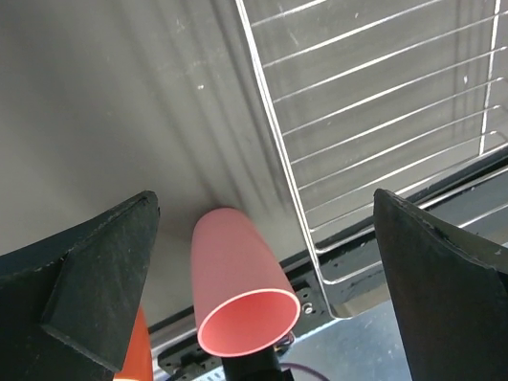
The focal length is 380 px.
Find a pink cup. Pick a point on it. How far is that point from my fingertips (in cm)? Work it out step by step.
Where the fingertips would meet: pixel (264, 200), depth ≈ 14.9 cm
Pink cup: pixel (237, 276), depth ≈ 26.8 cm
Ahead = object depth − fingertip depth = 26.8 − 14.9 = 11.9 cm
Right of the fingertips ≈ -1.9 cm
Down from the fingertips ≈ 7.0 cm
Distance = √(ahead² + right² + down²) = √(11.9² + (-1.9)² + 7.0²) = 13.9 cm
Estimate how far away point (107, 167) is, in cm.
29.0
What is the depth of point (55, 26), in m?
0.229
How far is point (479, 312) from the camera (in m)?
0.075
